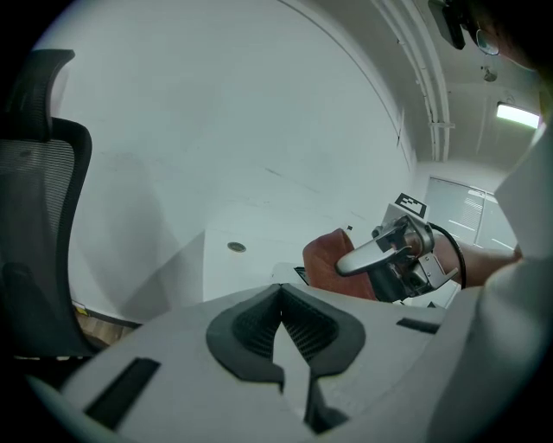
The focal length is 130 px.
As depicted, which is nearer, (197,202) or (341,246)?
(341,246)

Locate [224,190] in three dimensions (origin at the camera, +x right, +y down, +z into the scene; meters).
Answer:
(-0.211, -0.120, 0.484)

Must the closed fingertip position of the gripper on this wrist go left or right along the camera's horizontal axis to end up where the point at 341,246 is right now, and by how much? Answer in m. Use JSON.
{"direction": "right", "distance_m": 0.080}

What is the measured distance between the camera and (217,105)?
14.17 inches

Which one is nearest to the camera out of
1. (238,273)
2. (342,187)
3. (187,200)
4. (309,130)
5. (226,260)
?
(238,273)

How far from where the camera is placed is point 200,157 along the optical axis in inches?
15.93

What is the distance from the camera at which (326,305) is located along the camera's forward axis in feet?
0.217

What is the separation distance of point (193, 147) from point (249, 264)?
1.474 feet

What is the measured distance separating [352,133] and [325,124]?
0.871 ft

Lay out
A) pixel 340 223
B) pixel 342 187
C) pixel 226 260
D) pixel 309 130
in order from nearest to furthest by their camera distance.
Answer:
1. pixel 226 260
2. pixel 309 130
3. pixel 342 187
4. pixel 340 223

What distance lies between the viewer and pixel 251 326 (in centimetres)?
6.3

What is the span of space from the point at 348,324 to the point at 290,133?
0.651 m

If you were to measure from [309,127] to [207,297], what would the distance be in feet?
2.470

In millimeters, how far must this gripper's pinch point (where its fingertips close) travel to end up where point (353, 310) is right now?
62

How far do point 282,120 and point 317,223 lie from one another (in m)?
0.584

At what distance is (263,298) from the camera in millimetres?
79

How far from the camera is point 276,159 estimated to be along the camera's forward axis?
1.764 feet

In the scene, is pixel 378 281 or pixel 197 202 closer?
pixel 378 281

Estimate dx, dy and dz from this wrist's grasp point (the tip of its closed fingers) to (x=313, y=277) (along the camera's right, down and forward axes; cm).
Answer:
(3.8, 2.0, 5.0)

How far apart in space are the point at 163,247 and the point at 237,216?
13.48 inches

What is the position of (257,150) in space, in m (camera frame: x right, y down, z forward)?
(-0.081, -0.286, 0.490)

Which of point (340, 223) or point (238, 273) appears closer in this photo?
point (238, 273)

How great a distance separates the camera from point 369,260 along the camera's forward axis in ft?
0.466

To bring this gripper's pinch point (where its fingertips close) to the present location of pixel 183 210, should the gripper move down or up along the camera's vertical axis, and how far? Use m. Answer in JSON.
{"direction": "up", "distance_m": 0.094}

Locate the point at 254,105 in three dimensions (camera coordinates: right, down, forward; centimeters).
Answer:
(-9.3, -46.1, 41.7)

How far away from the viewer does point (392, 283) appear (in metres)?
0.147

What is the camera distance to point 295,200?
653mm
